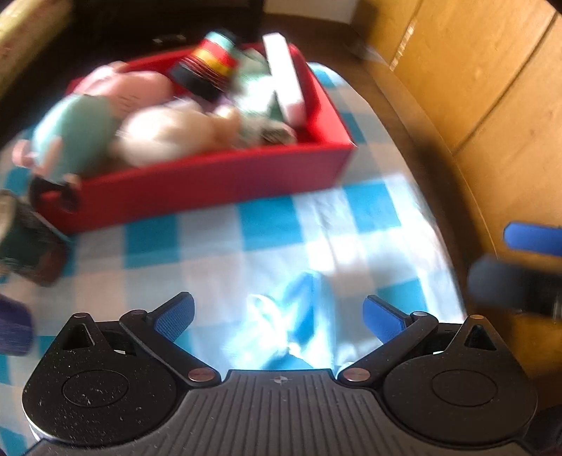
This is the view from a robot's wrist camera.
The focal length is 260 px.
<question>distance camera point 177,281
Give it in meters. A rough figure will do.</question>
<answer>Approximately 0.20 meters</answer>
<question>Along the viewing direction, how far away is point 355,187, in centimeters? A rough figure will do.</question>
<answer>Approximately 26 centimeters</answer>
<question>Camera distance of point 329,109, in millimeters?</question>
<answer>Approximately 214 millimeters</answer>
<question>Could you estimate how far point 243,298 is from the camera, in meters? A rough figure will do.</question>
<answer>Approximately 0.20 meters</answer>
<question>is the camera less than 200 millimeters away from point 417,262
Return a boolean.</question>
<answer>False</answer>
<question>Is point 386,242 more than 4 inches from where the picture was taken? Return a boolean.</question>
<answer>True</answer>
